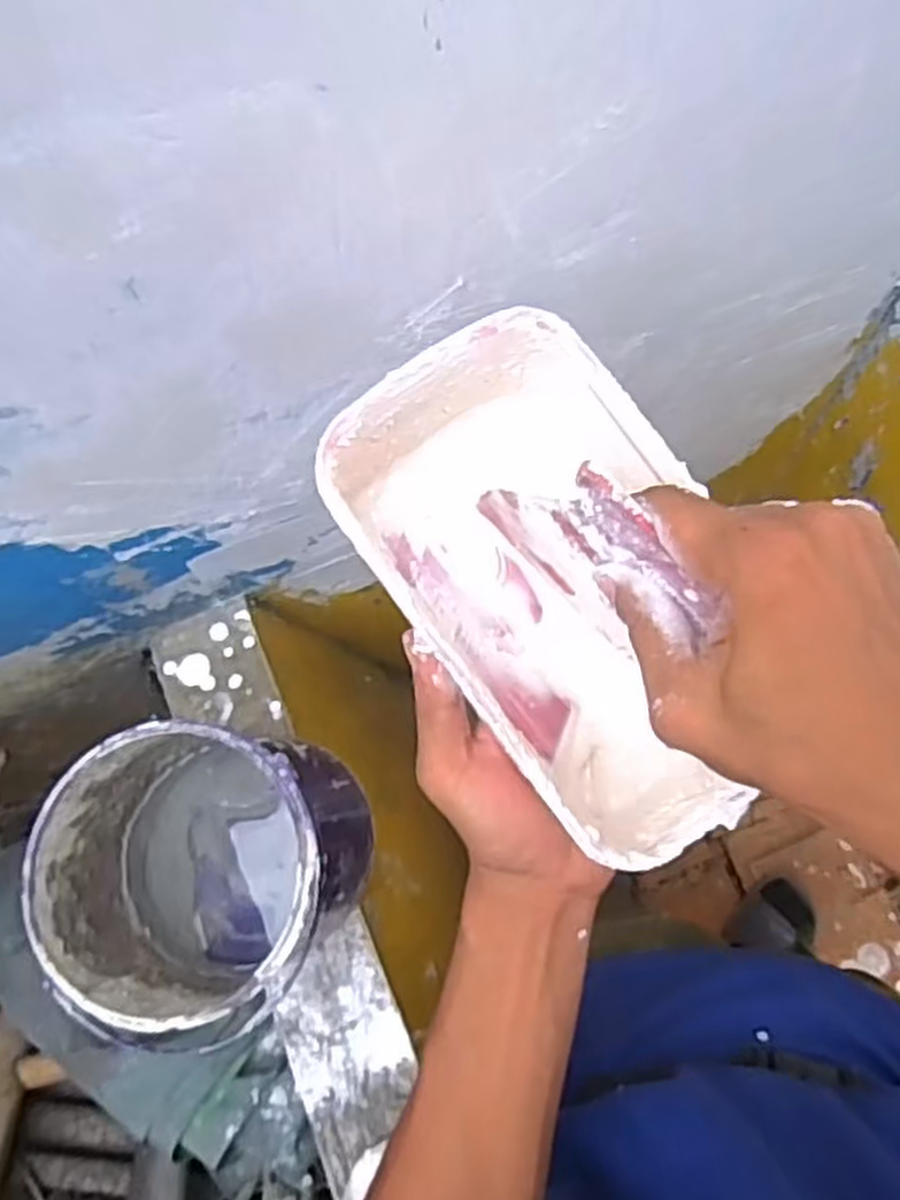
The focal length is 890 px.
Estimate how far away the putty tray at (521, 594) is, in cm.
33.6
